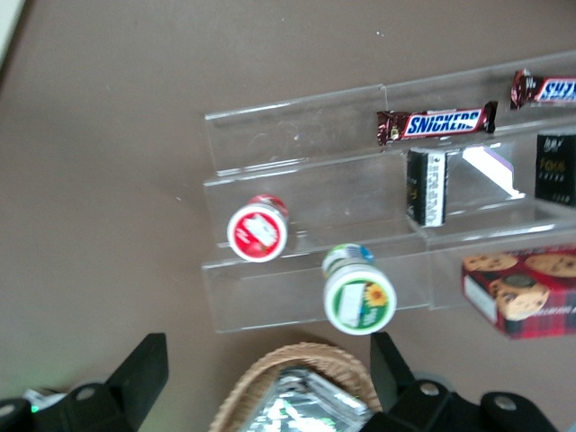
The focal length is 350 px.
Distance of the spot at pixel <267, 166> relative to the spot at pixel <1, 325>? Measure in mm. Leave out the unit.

500

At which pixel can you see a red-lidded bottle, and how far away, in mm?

<256, 229>, 322 mm

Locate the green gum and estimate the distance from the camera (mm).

<358, 297>, 266 mm

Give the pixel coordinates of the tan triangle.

Not in view

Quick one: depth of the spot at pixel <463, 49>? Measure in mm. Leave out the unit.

437

